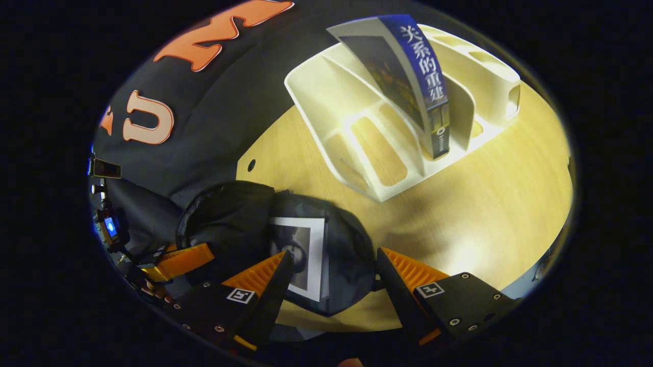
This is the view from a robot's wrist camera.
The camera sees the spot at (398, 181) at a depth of 9.3 in.
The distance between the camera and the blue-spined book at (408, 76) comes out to 3.6 in.
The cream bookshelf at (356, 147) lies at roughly 11.9 in from the camera.
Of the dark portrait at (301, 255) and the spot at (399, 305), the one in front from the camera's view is the spot at (399, 305).
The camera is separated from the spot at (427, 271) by 3.5 in.
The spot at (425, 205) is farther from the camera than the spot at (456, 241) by 1.7 in.
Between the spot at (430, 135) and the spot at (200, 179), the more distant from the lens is the spot at (200, 179).
